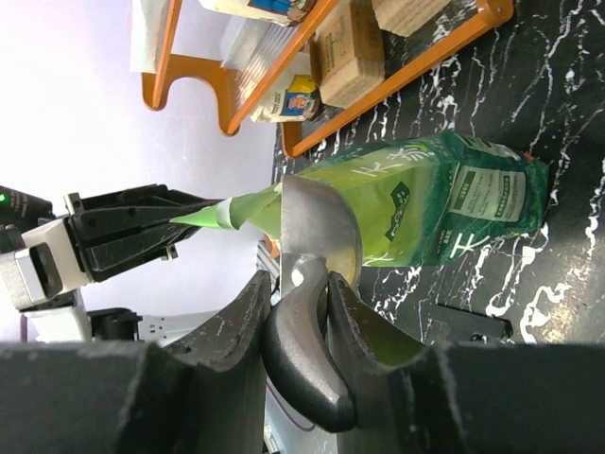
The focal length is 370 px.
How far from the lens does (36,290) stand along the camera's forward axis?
268 millimetres

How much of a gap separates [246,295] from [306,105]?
1.973 feet

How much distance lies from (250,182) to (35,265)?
2.395 ft

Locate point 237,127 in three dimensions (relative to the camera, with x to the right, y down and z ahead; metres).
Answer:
(-0.130, -0.197, 0.704)

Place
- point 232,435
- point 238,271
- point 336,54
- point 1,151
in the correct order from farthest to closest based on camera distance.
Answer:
point 238,271, point 1,151, point 336,54, point 232,435

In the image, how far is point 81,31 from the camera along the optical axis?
71.4cm

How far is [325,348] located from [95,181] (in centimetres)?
88.5

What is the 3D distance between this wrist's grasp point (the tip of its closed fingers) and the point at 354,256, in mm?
37

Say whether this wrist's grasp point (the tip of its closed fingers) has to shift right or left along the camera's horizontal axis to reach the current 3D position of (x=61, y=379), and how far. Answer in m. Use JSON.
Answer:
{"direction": "left", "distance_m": 0.019}

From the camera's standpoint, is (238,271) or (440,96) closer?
(440,96)

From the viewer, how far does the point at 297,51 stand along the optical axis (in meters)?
0.451

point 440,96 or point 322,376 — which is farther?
point 440,96

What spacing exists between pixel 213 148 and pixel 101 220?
0.631 meters

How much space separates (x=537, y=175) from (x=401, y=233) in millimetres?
152

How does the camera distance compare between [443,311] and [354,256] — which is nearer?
[354,256]

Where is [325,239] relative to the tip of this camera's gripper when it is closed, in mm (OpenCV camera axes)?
(11, -15, 19)

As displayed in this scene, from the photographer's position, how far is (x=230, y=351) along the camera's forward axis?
0.070m

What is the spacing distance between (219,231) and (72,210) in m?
0.699

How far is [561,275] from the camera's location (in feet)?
1.104

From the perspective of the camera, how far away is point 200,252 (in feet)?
3.304

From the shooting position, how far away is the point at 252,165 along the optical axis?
0.964 meters

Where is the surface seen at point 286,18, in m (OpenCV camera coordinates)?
(-0.022, -0.239, 0.414)

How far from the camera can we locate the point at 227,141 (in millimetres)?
913

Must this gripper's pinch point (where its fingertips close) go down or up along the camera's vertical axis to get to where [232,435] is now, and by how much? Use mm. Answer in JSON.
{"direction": "down", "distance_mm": 18}

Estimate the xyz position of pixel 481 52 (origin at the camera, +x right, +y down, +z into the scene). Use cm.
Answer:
(19.0, -19.3, 39.7)

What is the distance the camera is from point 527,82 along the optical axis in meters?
0.356

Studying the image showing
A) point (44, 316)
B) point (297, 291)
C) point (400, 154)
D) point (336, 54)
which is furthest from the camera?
point (336, 54)
